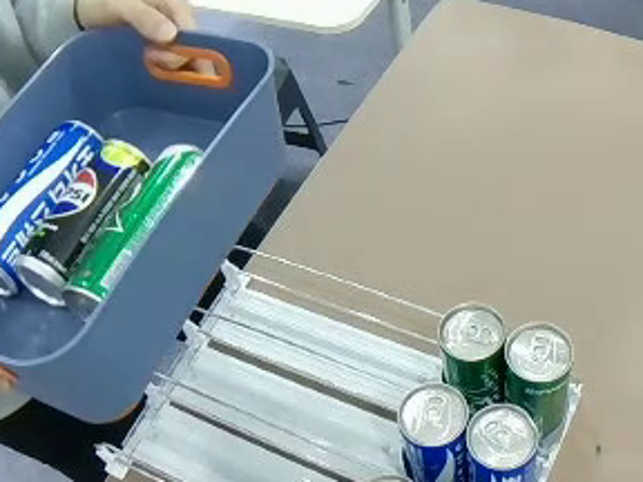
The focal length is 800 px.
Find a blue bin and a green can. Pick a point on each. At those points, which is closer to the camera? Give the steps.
Blue bin: at (90, 367), depth ~ 49.8 cm
Green can: at (536, 351), depth ~ 59.8 cm
Depths: 49.8 < 59.8
Closer: blue bin
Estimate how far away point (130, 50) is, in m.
0.64
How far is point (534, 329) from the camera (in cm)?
60.7
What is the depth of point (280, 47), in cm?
234.5
